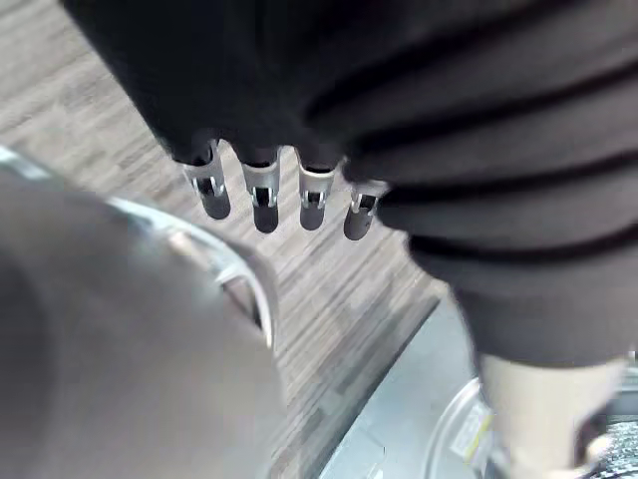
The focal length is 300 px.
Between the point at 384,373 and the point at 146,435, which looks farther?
the point at 384,373

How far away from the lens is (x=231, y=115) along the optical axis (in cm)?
7.8

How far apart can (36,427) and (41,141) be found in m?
0.521

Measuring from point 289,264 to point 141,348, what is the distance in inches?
18.57

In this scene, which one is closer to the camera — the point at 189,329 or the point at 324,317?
the point at 189,329

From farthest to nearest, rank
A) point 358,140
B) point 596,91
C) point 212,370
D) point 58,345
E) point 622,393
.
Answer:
1. point 622,393
2. point 212,370
3. point 58,345
4. point 358,140
5. point 596,91

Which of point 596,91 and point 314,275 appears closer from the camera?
point 596,91

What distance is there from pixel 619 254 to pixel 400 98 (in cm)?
5.9

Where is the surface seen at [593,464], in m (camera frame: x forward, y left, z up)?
(0.154, -0.139, -0.111)

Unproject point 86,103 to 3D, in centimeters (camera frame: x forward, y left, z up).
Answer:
(44.9, 36.3, 22.3)

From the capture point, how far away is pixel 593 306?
0.255 feet

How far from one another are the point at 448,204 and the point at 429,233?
0.41 inches

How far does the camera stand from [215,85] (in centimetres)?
6.7

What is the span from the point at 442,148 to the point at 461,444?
542 mm

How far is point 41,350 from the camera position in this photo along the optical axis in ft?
0.312

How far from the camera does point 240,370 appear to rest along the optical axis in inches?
6.26

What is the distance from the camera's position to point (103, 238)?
6.13 inches

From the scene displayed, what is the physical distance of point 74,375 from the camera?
98 mm

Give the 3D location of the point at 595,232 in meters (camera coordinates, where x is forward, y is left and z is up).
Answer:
(0.063, -0.057, 0.004)

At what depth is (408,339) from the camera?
710 millimetres

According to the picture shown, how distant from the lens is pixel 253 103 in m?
0.072

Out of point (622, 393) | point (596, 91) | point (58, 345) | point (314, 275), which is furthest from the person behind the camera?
point (314, 275)

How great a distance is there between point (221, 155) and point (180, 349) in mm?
473
